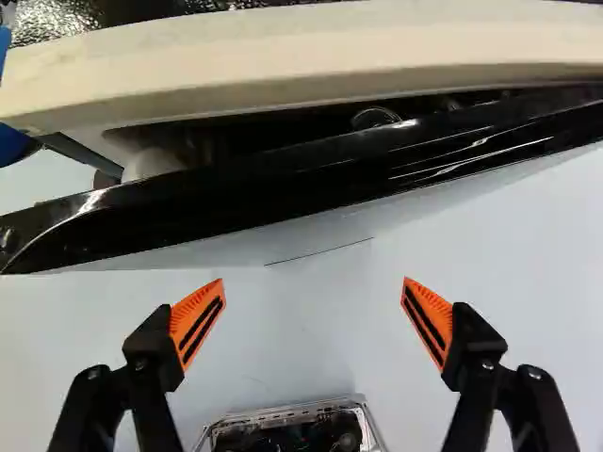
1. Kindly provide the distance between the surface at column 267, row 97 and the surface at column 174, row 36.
6.3cm
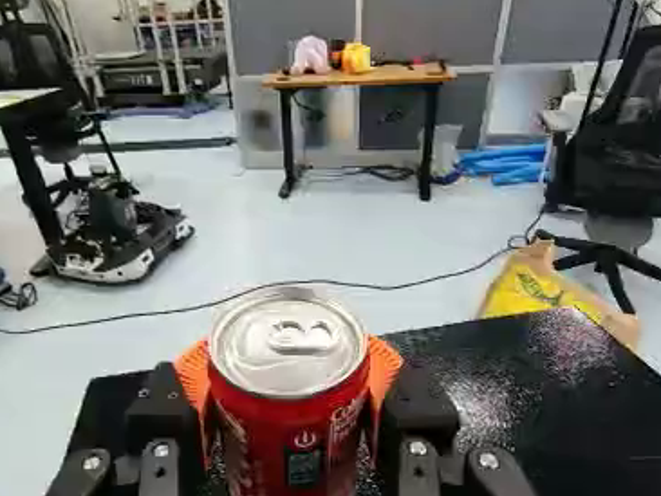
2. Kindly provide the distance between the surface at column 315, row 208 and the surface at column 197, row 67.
333.4cm
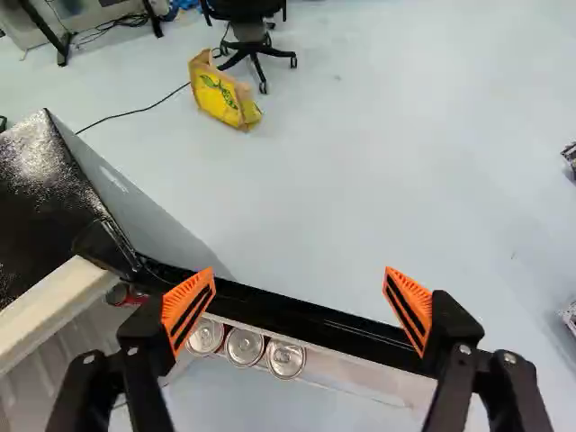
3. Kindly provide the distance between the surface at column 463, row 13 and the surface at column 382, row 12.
87.3cm
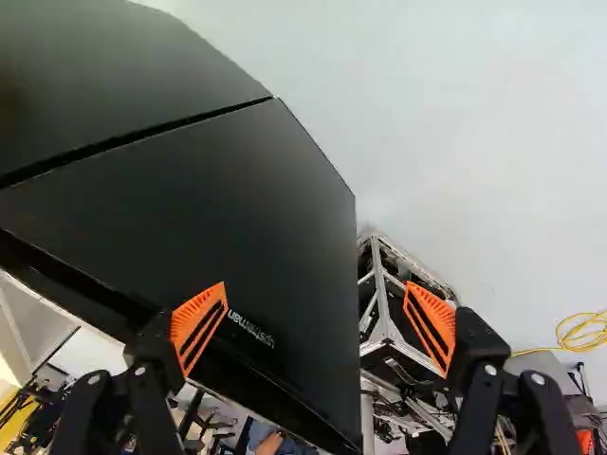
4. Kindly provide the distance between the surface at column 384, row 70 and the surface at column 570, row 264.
114.3cm
